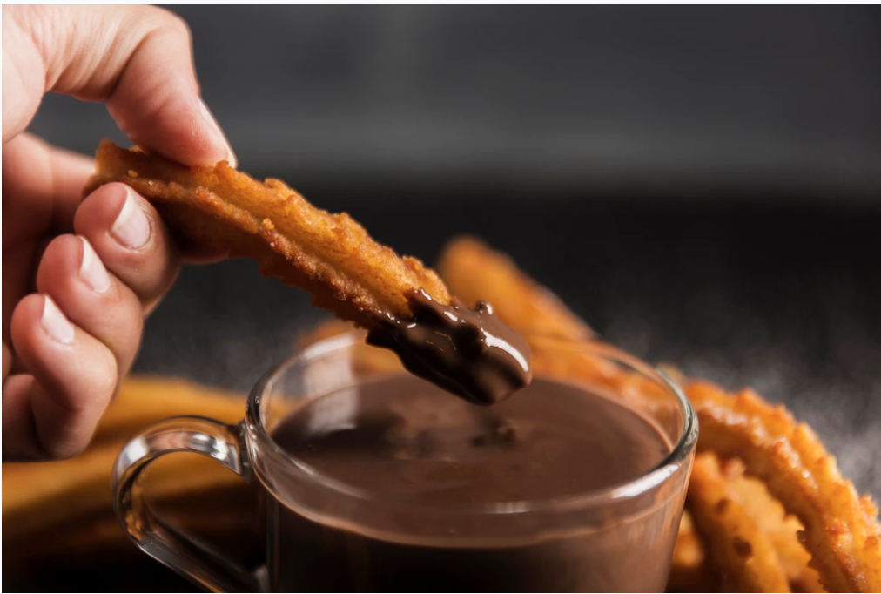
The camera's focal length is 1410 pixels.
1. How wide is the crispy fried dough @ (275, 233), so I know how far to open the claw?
~1.6 centimetres
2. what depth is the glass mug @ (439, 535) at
~23.9 centimetres
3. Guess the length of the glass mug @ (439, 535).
~10.1 centimetres
